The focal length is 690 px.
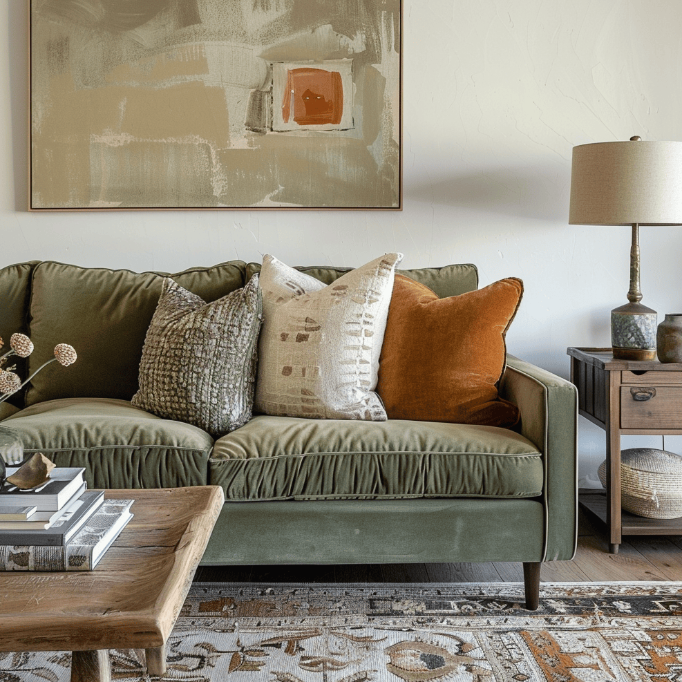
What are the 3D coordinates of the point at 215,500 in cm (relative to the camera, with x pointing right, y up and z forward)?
(-23, -30, 128)

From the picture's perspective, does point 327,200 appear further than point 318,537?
Yes

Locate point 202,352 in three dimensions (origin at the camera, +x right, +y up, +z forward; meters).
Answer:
(-0.38, -0.03, 1.89)

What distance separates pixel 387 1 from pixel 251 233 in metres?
1.02

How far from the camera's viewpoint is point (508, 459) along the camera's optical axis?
1730 mm

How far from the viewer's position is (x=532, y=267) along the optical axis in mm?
2740

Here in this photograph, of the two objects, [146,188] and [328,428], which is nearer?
[328,428]

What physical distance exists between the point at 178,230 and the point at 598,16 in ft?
5.98

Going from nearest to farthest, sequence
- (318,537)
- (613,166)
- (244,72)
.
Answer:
(318,537) < (613,166) < (244,72)

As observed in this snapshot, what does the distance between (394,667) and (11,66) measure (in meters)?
2.52

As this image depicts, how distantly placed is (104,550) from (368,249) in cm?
187

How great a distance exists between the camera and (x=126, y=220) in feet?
8.87

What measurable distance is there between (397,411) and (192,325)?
64cm

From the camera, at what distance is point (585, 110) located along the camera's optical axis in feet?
8.83

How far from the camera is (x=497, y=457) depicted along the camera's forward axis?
173cm

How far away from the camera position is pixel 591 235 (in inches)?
108

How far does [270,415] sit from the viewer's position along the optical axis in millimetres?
2028

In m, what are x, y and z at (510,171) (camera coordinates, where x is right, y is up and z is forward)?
(0.67, 0.67, 2.71)

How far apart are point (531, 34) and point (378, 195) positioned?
0.85 meters

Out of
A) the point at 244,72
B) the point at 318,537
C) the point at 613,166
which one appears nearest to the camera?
the point at 318,537

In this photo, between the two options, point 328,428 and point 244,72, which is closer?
point 328,428

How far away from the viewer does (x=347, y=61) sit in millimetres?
2645

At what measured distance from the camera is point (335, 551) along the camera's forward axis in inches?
68.4
